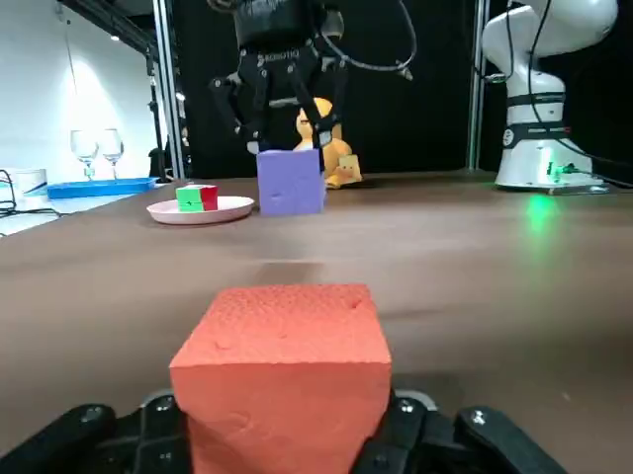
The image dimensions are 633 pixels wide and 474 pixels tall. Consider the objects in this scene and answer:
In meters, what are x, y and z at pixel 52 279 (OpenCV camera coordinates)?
(-0.259, 0.037, 0.371)

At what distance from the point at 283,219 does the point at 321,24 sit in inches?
11.45

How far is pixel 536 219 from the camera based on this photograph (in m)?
0.574

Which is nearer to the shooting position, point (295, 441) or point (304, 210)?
point (295, 441)

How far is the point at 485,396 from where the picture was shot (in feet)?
0.596

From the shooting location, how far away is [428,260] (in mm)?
395

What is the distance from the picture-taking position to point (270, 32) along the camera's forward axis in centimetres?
49.0

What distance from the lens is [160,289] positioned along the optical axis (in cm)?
33.6

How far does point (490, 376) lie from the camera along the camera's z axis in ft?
0.644

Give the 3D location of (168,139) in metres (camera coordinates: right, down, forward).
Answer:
(-0.561, -0.386, 1.434)

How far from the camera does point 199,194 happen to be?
635 millimetres

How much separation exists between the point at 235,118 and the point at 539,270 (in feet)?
1.447

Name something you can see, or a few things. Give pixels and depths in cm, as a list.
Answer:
- orange block (283, 370): 10.3 cm

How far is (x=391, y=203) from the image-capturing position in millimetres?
754

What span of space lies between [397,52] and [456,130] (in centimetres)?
37.8

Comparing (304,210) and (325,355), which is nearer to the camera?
(325,355)

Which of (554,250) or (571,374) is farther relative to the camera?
(554,250)

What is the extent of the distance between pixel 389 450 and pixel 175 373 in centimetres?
5.9
